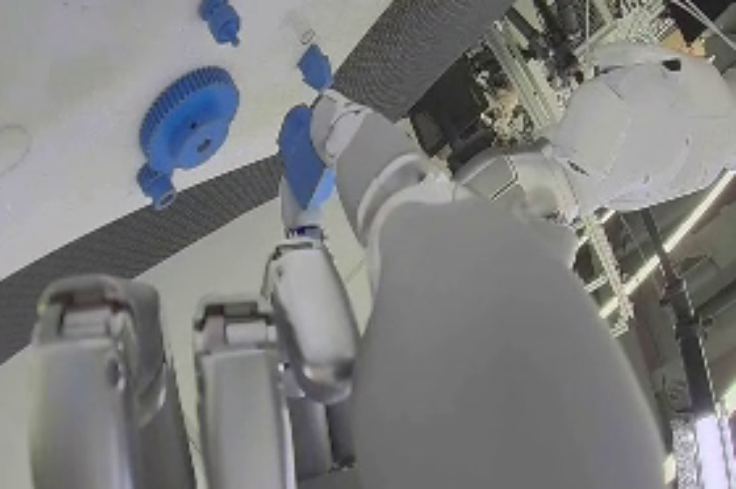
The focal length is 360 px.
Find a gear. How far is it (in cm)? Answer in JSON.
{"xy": [187, 114], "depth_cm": 17.2}
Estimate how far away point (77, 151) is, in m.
0.134
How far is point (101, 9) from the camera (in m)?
0.093
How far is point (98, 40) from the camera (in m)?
0.102
